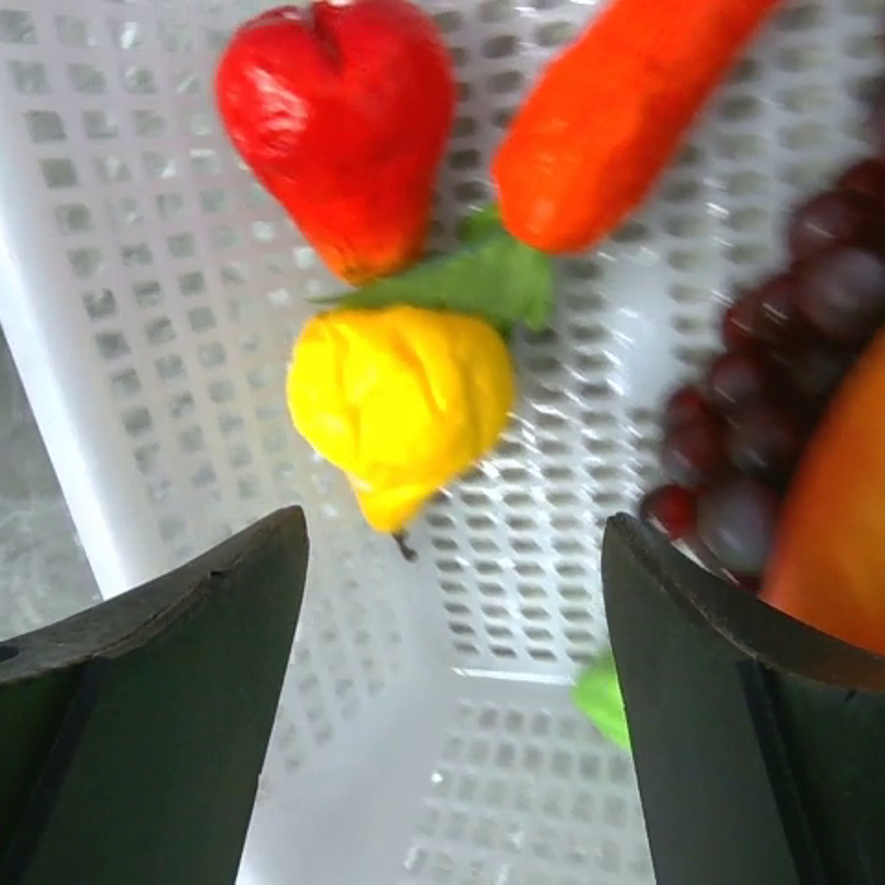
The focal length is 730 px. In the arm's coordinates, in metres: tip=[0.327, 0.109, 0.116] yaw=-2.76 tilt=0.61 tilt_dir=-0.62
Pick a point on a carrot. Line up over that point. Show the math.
Carrot: pixel (605, 118)
Going straight down, the gripper lands at: (570, 390)
Offset right in the image ≈ 0.014 m
Offset up in the image ≈ 0.081 m
Image right, in the arm's axes = (cos(yaw), sin(yaw)) = (cos(-2.76), sin(-2.76)) = (-0.928, -0.372)
Image up, in the arm's axes = (-sin(yaw), cos(yaw)) = (0.372, -0.928)
Move = offset right × image right + offset up × image up = 0.014 × (-0.928, -0.372) + 0.081 × (0.372, -0.928) = (0.017, -0.080) m
Target = tip + move = (0.327, 0.109) + (0.017, -0.080) = (0.344, 0.029) m
Distance to move = √(0.017² + (-0.080)²) = 0.082 m
Lined up before moving (within 0.02 m)? 0.082 ≥ 0.02, so no
